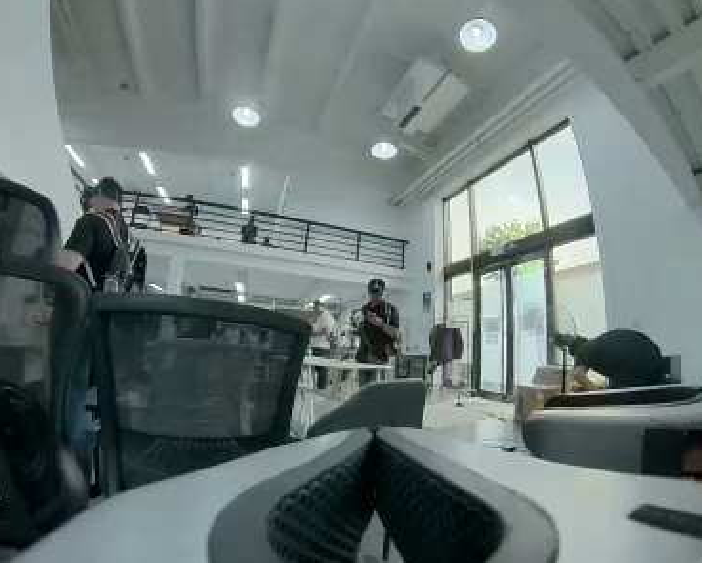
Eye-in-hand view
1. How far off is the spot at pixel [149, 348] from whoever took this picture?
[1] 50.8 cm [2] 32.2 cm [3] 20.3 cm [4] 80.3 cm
[1]
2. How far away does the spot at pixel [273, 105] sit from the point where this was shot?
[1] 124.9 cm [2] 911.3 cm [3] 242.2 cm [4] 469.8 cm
[4]
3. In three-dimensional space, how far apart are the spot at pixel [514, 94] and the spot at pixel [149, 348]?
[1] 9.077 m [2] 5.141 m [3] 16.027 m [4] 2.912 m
[2]
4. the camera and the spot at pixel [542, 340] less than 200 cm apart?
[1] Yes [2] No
[2]
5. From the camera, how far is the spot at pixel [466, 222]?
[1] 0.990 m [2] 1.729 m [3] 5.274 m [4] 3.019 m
[3]
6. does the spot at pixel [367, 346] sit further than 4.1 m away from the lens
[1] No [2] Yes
[1]
